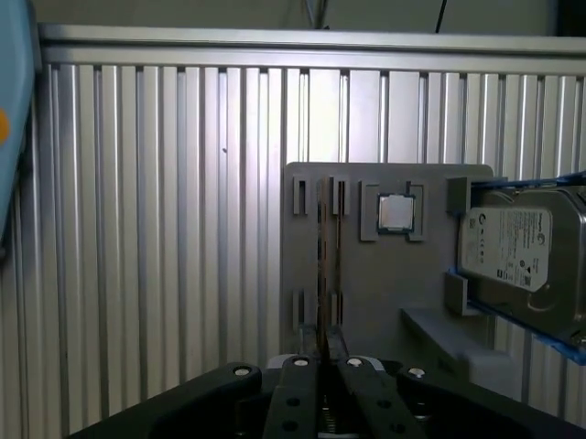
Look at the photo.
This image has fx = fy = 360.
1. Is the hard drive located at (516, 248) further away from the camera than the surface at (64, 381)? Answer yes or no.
no
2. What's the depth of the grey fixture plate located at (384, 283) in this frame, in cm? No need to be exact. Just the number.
36
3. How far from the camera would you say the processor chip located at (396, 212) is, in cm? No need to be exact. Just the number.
34
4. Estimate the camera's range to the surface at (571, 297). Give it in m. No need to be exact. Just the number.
0.22
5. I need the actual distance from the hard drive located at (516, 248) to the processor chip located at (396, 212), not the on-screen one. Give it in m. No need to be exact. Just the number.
0.10
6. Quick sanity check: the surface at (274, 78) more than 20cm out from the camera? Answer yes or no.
yes
